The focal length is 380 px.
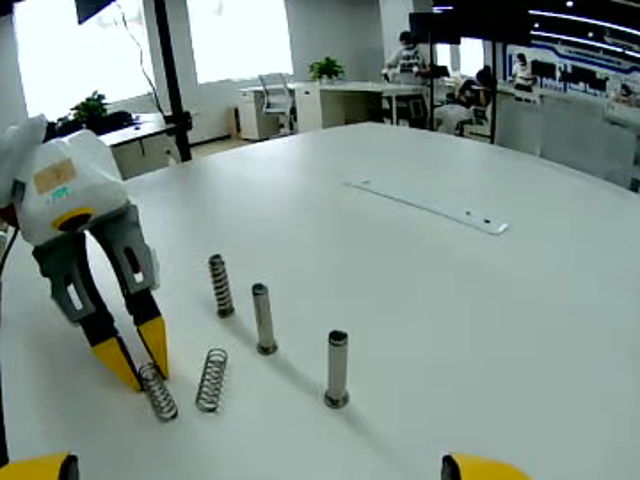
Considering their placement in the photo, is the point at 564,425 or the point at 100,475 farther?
the point at 564,425

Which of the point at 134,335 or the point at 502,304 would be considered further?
the point at 502,304

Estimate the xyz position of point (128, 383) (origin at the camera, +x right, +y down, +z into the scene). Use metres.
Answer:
(-0.138, 0.103, 0.233)

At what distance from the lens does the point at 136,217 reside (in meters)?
0.247

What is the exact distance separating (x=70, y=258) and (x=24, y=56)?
184.36 inches

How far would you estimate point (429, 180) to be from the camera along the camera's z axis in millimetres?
669

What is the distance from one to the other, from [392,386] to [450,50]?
6.937 meters

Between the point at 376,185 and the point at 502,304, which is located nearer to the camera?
the point at 502,304

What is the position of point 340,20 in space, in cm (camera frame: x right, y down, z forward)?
(47.6, -374.3, 562.5)

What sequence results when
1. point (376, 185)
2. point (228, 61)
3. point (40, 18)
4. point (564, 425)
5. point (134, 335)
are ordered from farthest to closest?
point (228, 61), point (40, 18), point (376, 185), point (134, 335), point (564, 425)

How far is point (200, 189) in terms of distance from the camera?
683 millimetres

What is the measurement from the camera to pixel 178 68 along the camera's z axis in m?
4.330

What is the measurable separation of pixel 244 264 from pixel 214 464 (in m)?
0.249

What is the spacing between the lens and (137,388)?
0.237 m

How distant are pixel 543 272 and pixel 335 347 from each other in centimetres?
30.5

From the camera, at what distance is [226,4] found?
174.17 inches

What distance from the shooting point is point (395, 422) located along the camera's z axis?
8.66 inches

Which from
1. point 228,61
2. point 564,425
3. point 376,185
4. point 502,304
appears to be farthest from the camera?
point 228,61

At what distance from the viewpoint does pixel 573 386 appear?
0.231 meters

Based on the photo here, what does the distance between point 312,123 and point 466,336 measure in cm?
395.8

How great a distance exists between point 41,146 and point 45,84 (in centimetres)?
459.8

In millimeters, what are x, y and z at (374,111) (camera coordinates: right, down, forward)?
(670, -1526, 4251)

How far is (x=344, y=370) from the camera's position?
0.221 m
